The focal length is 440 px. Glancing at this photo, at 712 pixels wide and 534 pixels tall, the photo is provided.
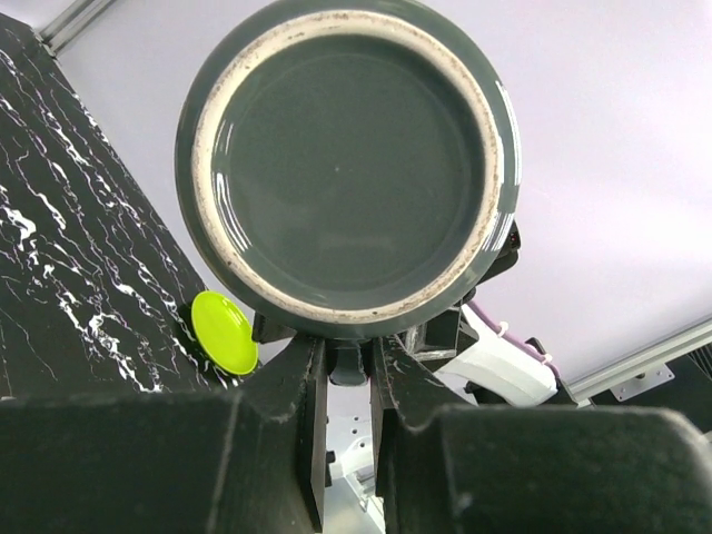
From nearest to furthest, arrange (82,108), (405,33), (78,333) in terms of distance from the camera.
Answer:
(405,33), (78,333), (82,108)

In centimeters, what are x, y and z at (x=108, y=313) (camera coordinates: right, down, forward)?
(-30.8, 5.2, 53.2)

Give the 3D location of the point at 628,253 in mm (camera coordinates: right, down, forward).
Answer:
(455, -30, 723)

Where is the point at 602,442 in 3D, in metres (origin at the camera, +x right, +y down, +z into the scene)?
(0.019, 0.013, 0.033)

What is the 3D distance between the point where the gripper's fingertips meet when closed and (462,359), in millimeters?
274

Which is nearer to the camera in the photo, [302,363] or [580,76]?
[302,363]

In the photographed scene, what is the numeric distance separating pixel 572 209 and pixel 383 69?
72.0 cm

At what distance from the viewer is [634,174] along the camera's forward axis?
69.7 centimetres

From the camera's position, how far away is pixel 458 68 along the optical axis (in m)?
0.093

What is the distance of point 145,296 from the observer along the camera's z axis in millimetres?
606

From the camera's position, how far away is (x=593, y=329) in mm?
756

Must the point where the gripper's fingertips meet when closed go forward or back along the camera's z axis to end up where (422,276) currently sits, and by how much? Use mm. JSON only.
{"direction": "back", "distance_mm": 45}

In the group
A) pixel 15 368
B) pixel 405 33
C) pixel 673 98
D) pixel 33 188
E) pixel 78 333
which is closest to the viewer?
pixel 405 33

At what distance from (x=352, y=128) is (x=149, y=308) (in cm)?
58.3

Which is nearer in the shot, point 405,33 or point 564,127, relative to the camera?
point 405,33

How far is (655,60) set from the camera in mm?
661

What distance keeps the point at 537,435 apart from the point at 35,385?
501 millimetres

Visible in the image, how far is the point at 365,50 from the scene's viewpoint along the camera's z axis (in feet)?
0.312

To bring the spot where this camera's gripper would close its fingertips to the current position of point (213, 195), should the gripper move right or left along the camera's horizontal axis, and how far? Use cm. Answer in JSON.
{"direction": "left", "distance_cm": 3.2}

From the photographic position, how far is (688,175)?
687 mm

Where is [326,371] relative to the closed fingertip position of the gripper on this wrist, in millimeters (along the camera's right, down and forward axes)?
(-7, 9, -24)

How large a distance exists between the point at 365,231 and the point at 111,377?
49.1 centimetres

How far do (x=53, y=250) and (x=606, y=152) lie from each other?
2.635 ft

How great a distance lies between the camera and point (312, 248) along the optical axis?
105 mm

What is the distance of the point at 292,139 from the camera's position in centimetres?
9.9

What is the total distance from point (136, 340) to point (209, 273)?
0.259 meters

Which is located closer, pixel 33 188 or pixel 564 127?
pixel 33 188
